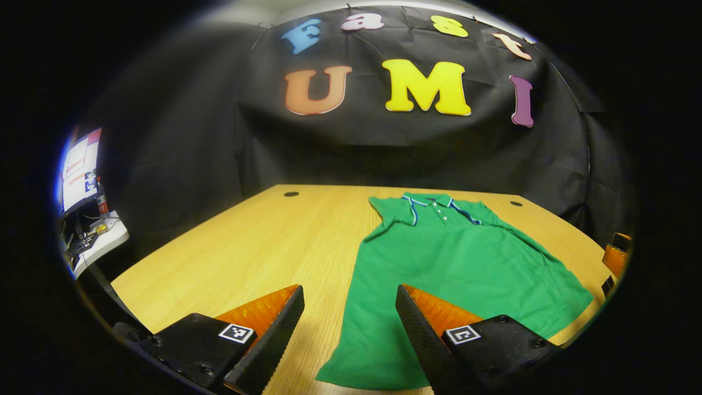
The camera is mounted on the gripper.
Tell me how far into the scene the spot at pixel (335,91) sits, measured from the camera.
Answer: The z-distance from the camera to the spot at pixel (335,91) is 59.3 cm.
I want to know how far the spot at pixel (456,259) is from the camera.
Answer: The range from the camera to the spot at pixel (456,259) is 24.7 cm.
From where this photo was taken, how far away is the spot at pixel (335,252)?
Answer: From the viewpoint of this photo, the spot at pixel (335,252) is 30.3 cm away.
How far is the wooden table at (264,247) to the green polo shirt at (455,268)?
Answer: distance from the wooden table at (264,247) to the green polo shirt at (455,268) is roughly 34.8 cm
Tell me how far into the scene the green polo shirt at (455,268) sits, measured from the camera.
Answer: In camera coordinates, the green polo shirt at (455,268) has a depth of 22.7 cm.
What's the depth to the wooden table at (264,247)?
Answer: The distance between the lens and the wooden table at (264,247) is 30.4 cm.
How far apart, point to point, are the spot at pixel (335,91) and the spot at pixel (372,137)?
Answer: Taking depth into account, the spot at pixel (335,91) and the spot at pixel (372,137) are 28.0 cm apart.
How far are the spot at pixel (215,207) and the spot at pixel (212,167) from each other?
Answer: From the spot at pixel (215,207) to the spot at pixel (212,167) it is 20.1 cm.
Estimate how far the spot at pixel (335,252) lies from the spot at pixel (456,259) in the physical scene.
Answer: Going straight from the spot at pixel (456,259) to the spot at pixel (335,252) covers 21.6 cm.
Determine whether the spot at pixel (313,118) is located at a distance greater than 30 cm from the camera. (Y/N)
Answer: Y.
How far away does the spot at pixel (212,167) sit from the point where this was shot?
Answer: Relative to the camera, the spot at pixel (212,167) sits at a depth of 57.7 cm.
